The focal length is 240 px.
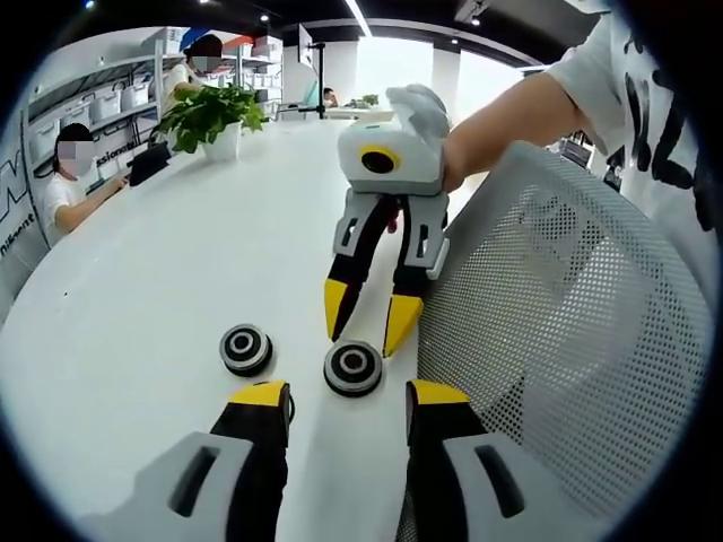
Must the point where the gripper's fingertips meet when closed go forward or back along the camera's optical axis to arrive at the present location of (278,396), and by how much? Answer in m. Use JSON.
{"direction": "back", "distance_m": 0.026}

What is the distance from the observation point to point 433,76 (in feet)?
10.844

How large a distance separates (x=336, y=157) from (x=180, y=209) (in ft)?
1.426

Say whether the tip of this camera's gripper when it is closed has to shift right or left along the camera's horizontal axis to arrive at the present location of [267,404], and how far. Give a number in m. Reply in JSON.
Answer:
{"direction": "left", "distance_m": 0.041}

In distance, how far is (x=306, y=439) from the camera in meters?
0.134

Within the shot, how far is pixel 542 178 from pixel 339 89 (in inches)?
190.18

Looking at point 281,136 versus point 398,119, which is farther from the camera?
point 281,136

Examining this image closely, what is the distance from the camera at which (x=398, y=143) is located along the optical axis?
13.7cm

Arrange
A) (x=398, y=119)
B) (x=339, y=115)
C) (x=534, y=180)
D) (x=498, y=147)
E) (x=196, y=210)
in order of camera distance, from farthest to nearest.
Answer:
(x=339, y=115), (x=196, y=210), (x=498, y=147), (x=534, y=180), (x=398, y=119)

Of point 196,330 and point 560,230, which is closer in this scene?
point 560,230

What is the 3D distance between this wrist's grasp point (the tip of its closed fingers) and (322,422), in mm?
62

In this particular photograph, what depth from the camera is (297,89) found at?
10.725 feet

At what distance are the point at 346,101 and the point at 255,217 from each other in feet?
15.049

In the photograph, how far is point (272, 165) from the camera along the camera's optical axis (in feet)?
1.873

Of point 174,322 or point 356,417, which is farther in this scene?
point 174,322

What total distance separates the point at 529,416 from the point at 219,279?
317 mm

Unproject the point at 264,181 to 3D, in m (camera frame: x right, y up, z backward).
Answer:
(-0.210, 0.212, -0.477)

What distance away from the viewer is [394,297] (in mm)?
171

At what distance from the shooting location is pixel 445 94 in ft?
11.513

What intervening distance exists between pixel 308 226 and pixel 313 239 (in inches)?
1.43

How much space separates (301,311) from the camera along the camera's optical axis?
220mm

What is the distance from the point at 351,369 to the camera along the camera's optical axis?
0.527ft

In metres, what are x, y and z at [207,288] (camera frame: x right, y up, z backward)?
(-0.172, -0.014, -0.233)

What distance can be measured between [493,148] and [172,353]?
0.400 m

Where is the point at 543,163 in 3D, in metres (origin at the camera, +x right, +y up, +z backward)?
(0.165, 0.101, -0.148)

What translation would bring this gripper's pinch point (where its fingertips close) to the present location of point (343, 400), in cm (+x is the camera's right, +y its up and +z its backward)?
(-1.5, -3.3, -4.4)

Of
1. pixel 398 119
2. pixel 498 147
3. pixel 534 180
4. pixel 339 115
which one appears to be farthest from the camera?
pixel 339 115
